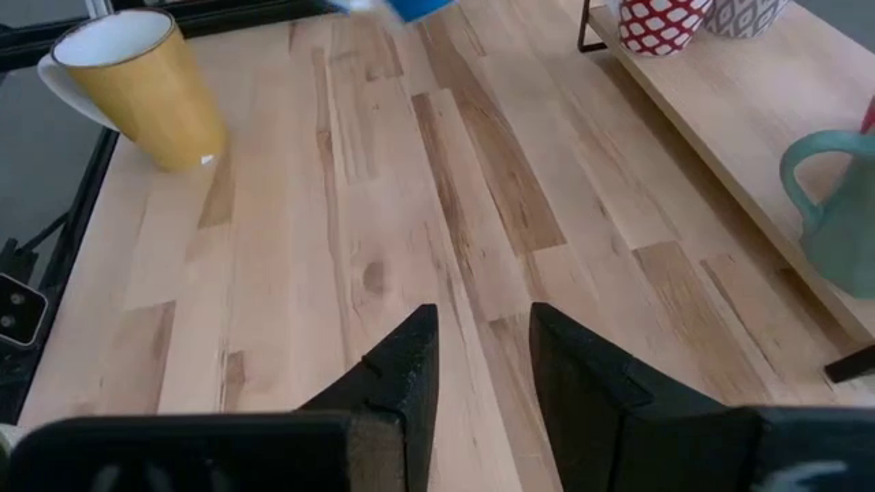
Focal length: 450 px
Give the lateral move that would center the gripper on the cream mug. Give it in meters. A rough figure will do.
Left by 0.26 metres.
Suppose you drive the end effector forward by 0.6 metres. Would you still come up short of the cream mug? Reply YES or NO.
NO.
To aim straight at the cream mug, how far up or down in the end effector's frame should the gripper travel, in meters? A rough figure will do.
Up by 0.07 metres.
